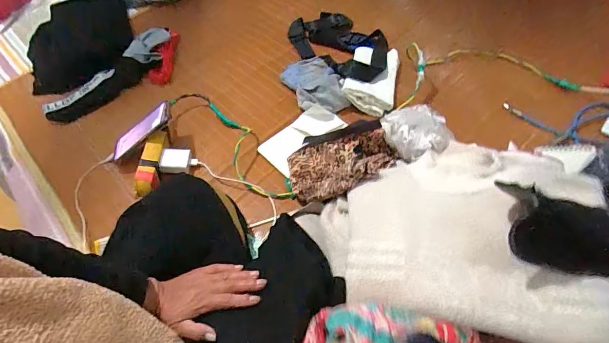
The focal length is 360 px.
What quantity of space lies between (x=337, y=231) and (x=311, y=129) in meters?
0.330

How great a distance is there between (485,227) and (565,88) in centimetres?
58.2

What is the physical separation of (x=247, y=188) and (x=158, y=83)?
0.485 m

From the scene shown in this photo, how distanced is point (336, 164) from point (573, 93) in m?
0.589

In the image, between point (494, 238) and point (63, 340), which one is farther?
point (494, 238)

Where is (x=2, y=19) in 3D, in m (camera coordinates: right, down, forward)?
(-1.103, -0.554, 1.309)

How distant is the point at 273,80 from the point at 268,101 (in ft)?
0.228

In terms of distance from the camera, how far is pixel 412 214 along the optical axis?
0.493 meters

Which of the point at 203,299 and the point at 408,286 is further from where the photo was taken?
the point at 203,299

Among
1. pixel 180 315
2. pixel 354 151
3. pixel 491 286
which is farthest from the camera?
pixel 354 151

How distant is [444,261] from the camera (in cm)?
43.3

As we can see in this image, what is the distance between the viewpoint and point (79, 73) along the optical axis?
1.242 meters

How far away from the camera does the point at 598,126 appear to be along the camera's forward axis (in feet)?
2.531

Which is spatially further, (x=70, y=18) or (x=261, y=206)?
(x=70, y=18)

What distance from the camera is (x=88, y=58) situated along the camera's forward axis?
4.162 feet

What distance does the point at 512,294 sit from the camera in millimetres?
417

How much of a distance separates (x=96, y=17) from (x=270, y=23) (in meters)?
0.680

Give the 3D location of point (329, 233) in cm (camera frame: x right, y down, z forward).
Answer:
(3.9, 9.7, 56.2)

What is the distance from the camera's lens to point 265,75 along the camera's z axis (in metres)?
0.946

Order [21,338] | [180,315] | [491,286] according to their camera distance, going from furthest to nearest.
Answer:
1. [180,315]
2. [491,286]
3. [21,338]

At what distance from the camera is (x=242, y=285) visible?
0.562 m

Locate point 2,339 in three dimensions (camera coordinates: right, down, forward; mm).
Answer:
(-176, 98, 209)

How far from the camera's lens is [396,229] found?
18.78 inches
